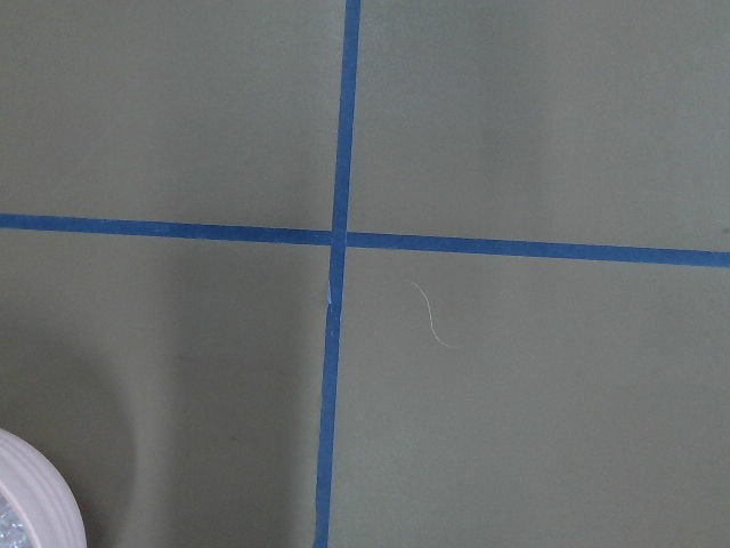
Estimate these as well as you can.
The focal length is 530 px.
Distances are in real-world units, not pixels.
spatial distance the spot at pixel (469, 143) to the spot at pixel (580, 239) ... 9.9 cm
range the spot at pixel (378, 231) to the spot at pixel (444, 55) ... 12.7 cm
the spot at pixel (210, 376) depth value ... 35.9 cm
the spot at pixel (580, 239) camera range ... 35.5 cm
